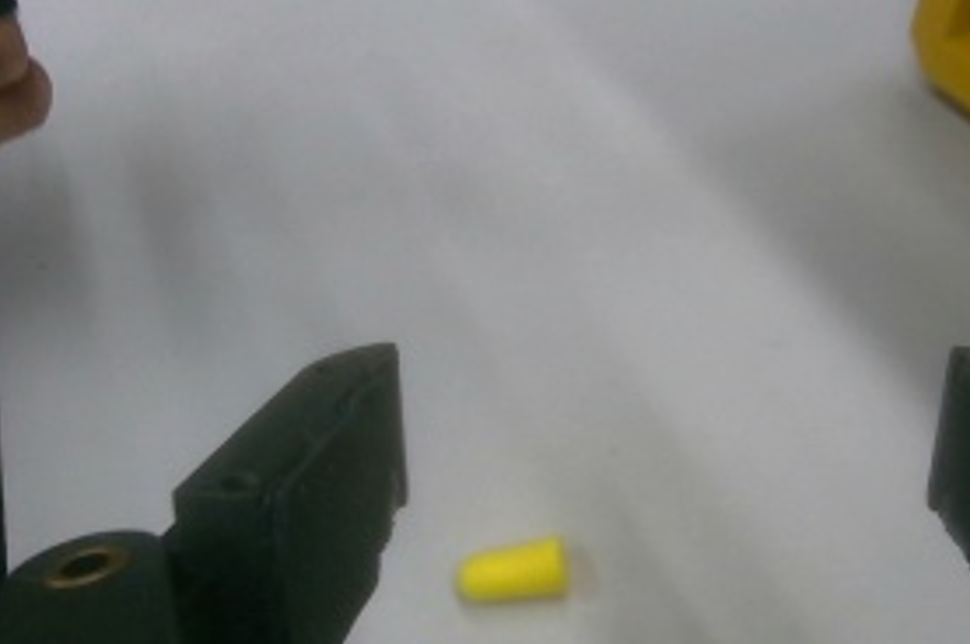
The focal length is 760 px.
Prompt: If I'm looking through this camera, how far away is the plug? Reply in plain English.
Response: In this image, the depth of the plug is roughly 16.4 centimeters.

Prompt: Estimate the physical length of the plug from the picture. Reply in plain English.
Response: The overall length of the plug works out to 2.5 centimeters.

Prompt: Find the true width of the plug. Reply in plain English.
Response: The estimated width of the plug is 1.2 centimeters.

